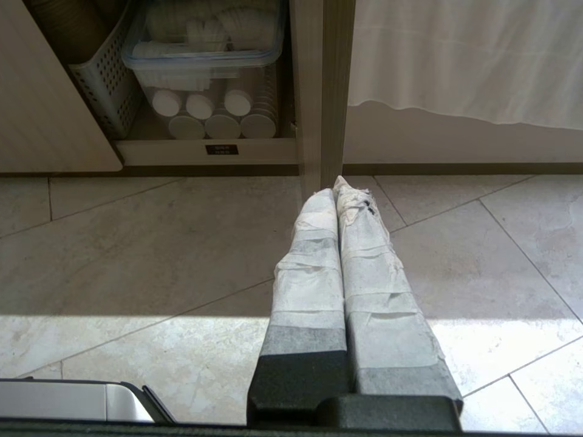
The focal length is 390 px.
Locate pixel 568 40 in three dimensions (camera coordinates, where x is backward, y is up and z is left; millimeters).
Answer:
(-621, 292, -456)

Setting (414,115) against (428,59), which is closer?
(428,59)

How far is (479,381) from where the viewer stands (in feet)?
2.21

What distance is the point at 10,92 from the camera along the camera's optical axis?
0.75 metres

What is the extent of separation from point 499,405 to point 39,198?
3.559 feet

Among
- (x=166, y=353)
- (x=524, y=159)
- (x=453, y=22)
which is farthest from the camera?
(x=524, y=159)

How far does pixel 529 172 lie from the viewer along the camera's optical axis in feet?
3.03

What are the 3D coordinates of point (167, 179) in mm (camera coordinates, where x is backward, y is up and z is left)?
(-981, 95, 306)

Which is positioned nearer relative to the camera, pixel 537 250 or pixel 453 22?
pixel 453 22

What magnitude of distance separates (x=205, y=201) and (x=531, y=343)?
2.430 ft

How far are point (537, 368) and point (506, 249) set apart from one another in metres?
0.25

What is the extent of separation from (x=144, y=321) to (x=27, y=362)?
221 millimetres

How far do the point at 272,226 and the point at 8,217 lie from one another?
628 mm

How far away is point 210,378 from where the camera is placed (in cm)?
70.4

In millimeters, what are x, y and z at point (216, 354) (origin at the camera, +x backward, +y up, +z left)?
(-728, -254, 139)

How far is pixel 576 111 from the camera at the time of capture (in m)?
0.74

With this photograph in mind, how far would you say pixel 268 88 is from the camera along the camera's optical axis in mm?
798

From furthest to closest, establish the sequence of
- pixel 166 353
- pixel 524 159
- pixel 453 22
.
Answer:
pixel 524 159, pixel 166 353, pixel 453 22

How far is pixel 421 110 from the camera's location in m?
0.78

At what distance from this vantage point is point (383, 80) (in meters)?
0.70

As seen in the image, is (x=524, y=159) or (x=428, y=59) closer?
(x=428, y=59)

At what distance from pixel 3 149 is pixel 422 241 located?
950 millimetres

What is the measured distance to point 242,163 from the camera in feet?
3.02
